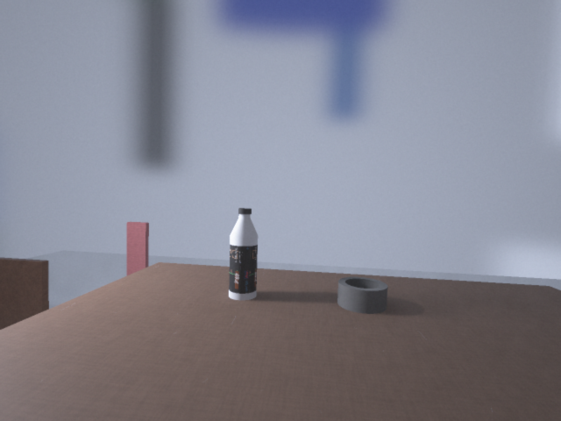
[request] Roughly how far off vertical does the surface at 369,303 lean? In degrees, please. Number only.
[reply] 0
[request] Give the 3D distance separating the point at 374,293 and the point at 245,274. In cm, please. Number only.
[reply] 27.7
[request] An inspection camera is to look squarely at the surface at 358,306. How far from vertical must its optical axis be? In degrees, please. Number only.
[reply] 90
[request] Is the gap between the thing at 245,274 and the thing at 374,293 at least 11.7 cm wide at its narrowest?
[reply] yes
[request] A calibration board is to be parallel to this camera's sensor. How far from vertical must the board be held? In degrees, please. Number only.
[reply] 3
